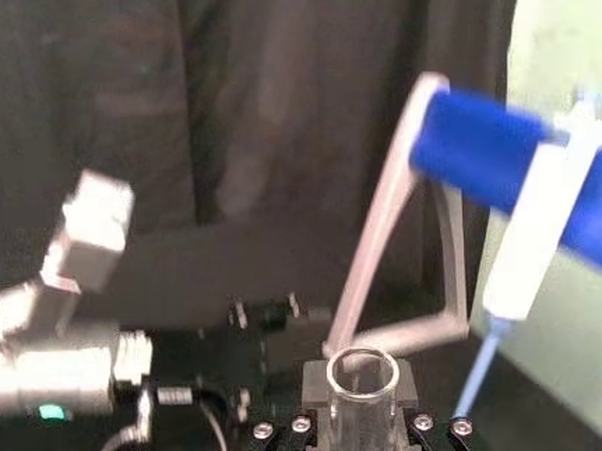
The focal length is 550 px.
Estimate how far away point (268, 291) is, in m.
0.64
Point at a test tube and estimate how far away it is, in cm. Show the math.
Position in the image: (363, 373)
Edges: (330, 418), (394, 418)
Size in the image = 394 - 330 = 64 px
Actual size: about 1.6 cm
Depth = focal length * actual size / size in the image = 550 * 1.6 / 64 = 13.8 cm
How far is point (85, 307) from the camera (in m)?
0.60
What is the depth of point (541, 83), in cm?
81.1
